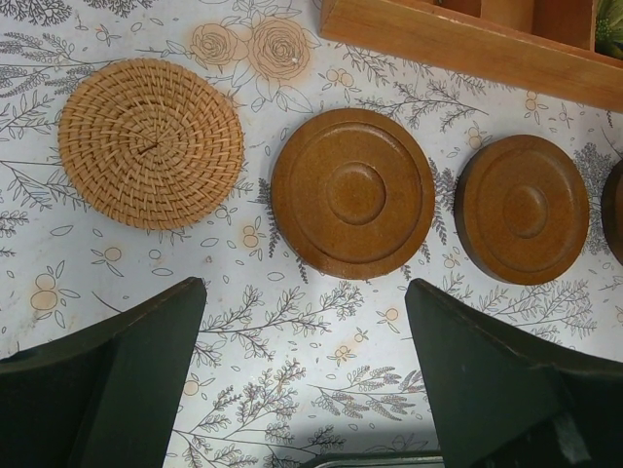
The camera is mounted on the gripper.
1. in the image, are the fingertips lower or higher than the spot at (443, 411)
higher
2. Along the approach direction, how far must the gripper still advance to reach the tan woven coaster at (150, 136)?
0.101 m
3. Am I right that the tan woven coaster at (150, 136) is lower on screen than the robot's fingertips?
no
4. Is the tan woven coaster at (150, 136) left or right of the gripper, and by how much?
0.089 m to the left
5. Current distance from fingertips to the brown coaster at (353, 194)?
0.111 m
